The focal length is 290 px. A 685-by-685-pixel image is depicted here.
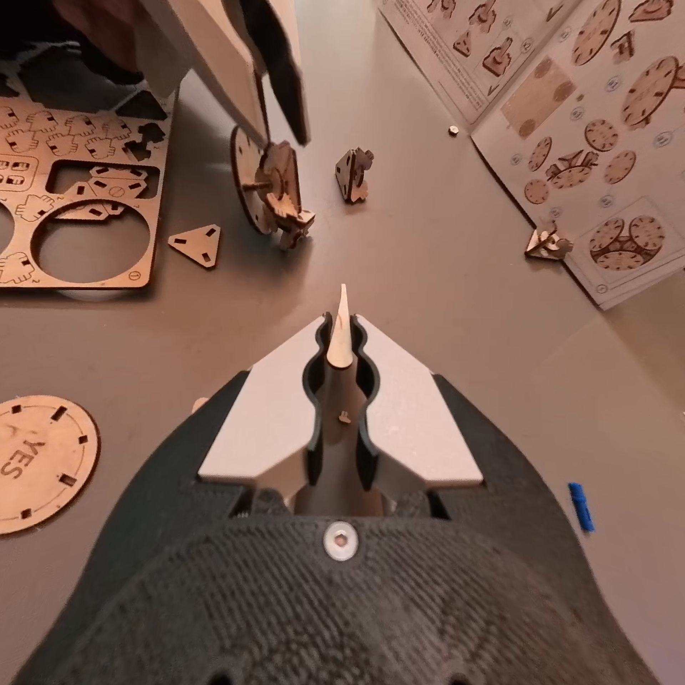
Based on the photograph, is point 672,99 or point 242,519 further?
point 672,99

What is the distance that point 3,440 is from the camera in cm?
12.0

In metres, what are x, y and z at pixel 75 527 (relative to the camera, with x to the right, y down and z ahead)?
(-0.109, 0.076, 0.117)

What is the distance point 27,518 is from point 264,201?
16.9 centimetres

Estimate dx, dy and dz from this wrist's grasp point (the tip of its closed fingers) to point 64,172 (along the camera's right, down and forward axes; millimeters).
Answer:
(-160, -83, 13)

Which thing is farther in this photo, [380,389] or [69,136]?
[69,136]

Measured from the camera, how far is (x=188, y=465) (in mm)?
66

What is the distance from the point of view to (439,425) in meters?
0.076

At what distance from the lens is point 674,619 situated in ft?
0.507

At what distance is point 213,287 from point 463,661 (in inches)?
6.70

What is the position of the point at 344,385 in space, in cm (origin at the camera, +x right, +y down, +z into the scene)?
(0.1, 2.4, 16.0)

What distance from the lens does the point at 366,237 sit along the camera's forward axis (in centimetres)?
19.7

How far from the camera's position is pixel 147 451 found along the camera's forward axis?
131 mm

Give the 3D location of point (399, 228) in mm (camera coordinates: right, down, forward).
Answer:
(41, -82, 206)

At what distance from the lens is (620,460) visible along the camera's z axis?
0.590 feet

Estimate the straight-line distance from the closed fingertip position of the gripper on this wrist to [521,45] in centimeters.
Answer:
25.3

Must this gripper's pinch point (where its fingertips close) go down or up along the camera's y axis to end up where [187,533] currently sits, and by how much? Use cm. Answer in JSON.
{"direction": "down", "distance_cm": 5.1}

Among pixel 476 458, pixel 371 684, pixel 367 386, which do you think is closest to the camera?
pixel 371 684

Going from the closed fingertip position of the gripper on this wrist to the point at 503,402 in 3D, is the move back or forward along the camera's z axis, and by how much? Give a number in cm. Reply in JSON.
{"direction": "forward", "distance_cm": 2.4}

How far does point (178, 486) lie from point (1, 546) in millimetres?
119

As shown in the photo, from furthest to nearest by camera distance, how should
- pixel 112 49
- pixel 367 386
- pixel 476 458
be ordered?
pixel 112 49
pixel 367 386
pixel 476 458

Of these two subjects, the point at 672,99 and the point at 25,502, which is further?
the point at 672,99

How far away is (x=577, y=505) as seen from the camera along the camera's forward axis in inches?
6.39

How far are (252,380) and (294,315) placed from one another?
8.2 cm

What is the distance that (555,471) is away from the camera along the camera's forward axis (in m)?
0.169

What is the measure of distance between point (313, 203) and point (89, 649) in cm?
20.9
